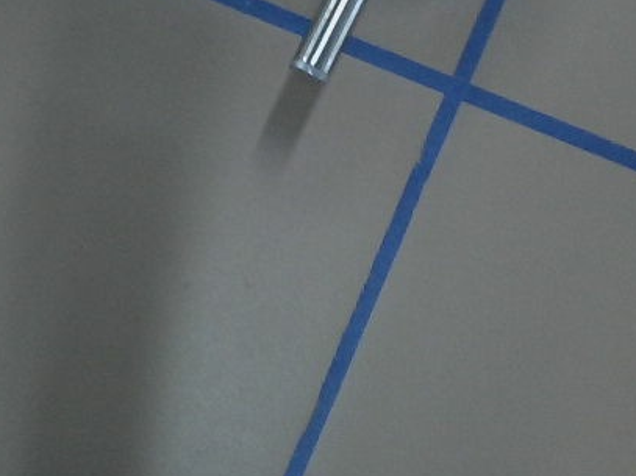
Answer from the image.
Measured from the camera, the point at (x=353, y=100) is 14.8 inches away.
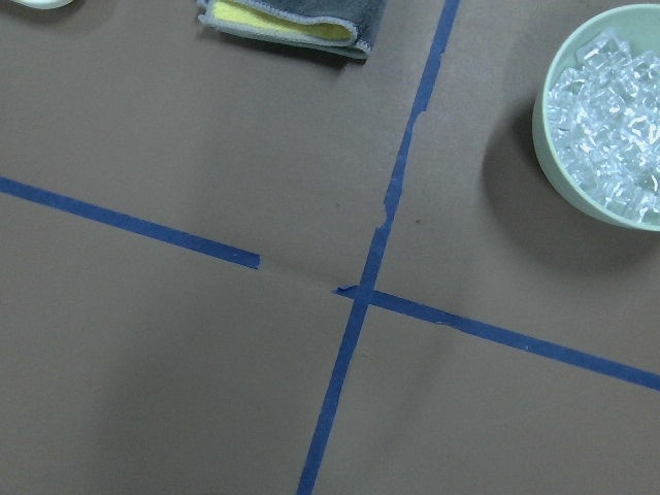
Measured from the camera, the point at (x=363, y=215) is 12.6 inches away.
